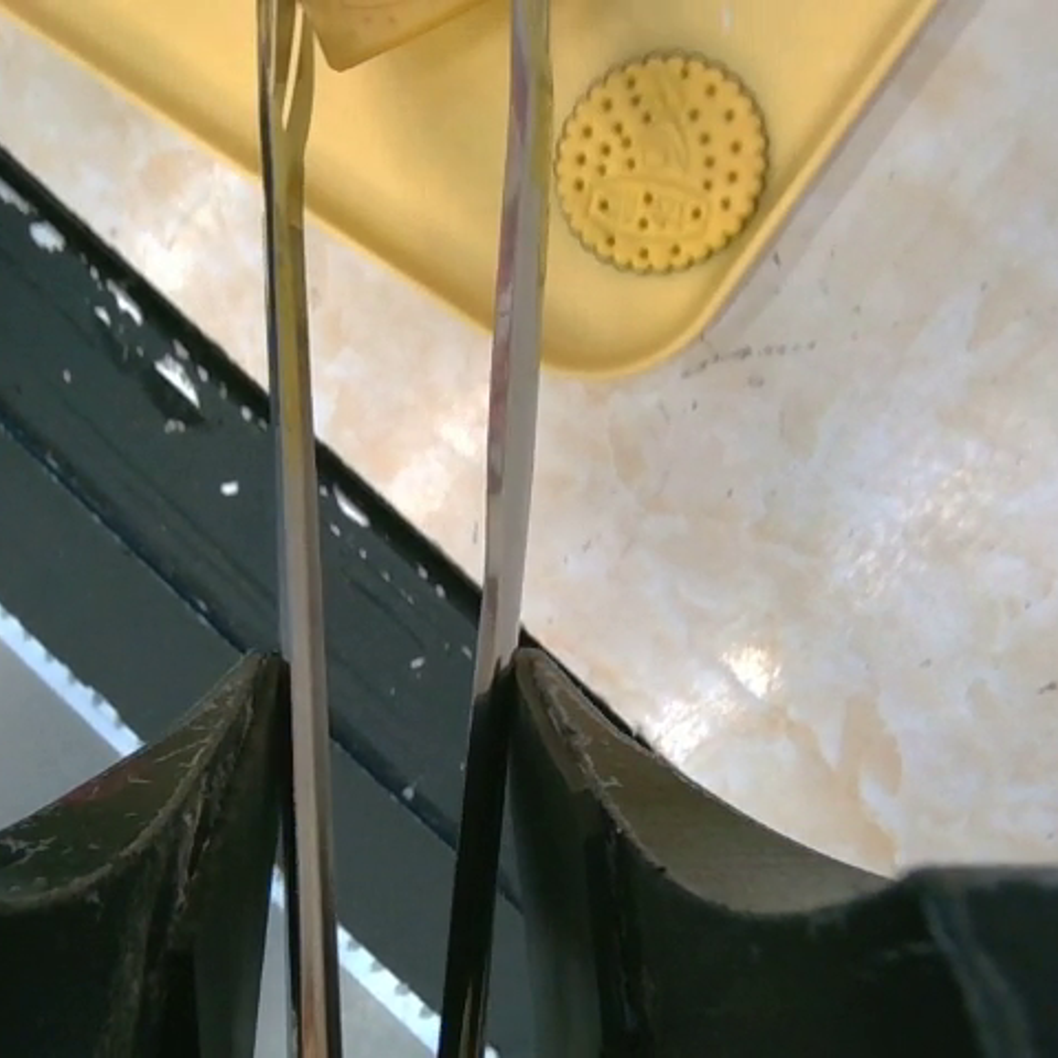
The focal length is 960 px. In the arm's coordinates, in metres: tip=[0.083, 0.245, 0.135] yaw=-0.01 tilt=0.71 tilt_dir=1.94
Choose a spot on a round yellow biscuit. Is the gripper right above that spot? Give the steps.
Round yellow biscuit: pixel (662, 153)
Where the gripper would land: (545, 516)
Gap right in the image: about 0.027 m
Gap up in the image: about 0.092 m
Image right, in the arm's axes = (cos(yaw), sin(yaw)) = (cos(-0.01), sin(-0.01)) = (1.000, -0.010)
Image up, in the arm's axes = (-sin(yaw), cos(yaw)) = (0.010, 1.000)
Move = gap right * image right + gap up * image up = 0.027 * (1.000, -0.010) + 0.092 * (0.010, 1.000) = (0.028, 0.092) m
Goal = tip + move = (0.083, 0.245) + (0.028, 0.092) = (0.111, 0.337) m
Length of the move = sqrt(0.028^2 + 0.092^2) = 0.096 m
Lined up (within 0.02 m)? 0.096 >= 0.02, so no
